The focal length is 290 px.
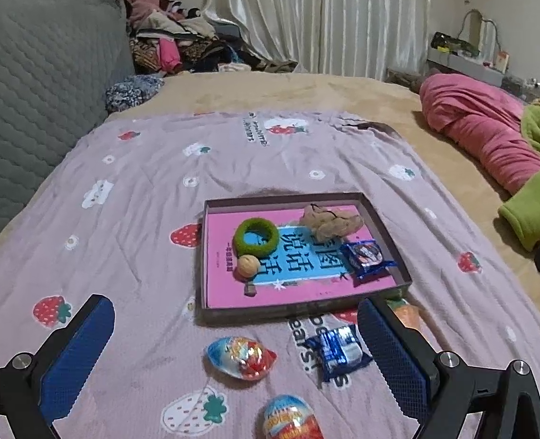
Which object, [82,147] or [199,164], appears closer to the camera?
[199,164]

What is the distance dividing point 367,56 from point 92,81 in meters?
2.510

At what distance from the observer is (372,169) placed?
666 mm

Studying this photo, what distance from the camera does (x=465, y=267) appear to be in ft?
1.427

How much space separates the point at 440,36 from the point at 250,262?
10.997 feet

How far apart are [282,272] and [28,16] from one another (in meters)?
1.040

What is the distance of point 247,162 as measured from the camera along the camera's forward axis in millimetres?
661

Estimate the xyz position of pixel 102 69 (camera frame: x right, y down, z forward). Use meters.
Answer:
(-0.717, -0.664, 1.010)

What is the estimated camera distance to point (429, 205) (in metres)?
0.577

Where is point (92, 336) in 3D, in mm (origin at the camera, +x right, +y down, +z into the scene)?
(-61, 42, 84)

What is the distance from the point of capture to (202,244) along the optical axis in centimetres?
43.8

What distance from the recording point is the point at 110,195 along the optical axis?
548mm

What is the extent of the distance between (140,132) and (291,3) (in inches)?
84.72

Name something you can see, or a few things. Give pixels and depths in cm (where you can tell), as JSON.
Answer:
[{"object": "blue wrapper", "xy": [336, 350], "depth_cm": 31.4}, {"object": "green ring", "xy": [256, 236]}, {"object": "tray", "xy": [213, 312], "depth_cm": 35.5}, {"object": "walnut", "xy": [248, 266], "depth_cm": 41.4}, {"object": "cookie pack", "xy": [367, 258], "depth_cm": 42.7}, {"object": "bedspread", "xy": [148, 191], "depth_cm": 56.4}]

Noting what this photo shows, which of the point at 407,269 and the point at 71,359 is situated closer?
the point at 71,359

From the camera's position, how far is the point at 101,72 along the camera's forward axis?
0.998m

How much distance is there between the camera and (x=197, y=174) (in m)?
0.616

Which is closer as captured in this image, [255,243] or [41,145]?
[255,243]
